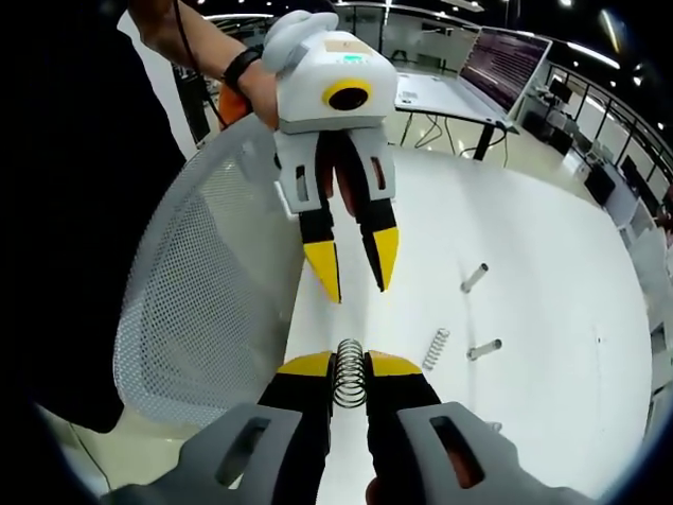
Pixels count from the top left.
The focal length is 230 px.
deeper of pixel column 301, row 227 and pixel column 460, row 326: pixel column 460, row 326
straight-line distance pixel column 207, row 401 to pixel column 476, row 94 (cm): 75.4
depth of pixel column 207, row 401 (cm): 13.7
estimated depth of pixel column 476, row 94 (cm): 38.7
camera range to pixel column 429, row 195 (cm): 38.1
